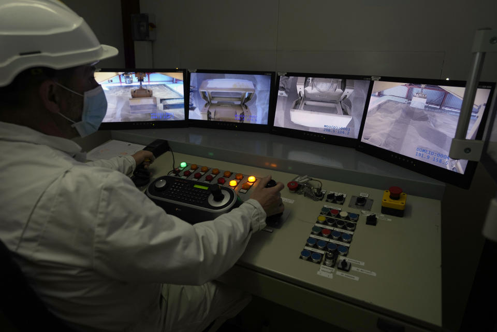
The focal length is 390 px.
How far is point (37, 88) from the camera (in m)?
0.877
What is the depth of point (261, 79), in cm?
170.5
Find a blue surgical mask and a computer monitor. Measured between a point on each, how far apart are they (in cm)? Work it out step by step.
Blue surgical mask: pixel (89, 110), depth ≈ 103.2 cm
Computer monitor: pixel (422, 125), depth ≈ 130.3 cm
Difference in the image plane ≈ 100.5 cm
Depth difference = 130.3 - 103.2 = 27.1 cm
Distance = √(difference in the image plane² + depth difference²) = √(100.5² + 27.1²) = 104.1 cm
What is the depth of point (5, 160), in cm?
80.7
